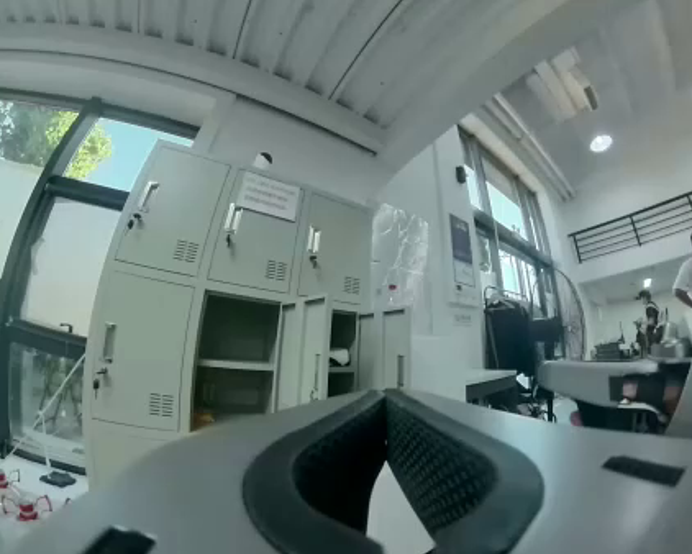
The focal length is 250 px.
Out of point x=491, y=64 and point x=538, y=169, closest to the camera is point x=491, y=64.
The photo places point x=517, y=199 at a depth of 411 cm.
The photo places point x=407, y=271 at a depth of 121 cm.
